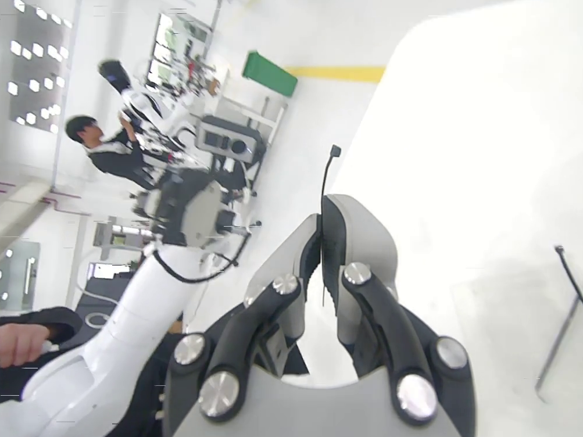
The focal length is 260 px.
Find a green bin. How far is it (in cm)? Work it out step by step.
Pixel: (258, 68)
Endpoints: (245, 62), (295, 85)
Size in pixels = sqrt((295 - 245)**2 + (85 - 62)**2) = 55 px
Actual size ~ 47.8 cm
Distance from the camera = focal length * actual size / size in pixels = 260 * 47.8 / 55 = 226.0 cm
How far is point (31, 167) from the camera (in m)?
5.58
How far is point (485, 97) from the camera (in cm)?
30.1
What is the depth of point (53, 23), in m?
5.11
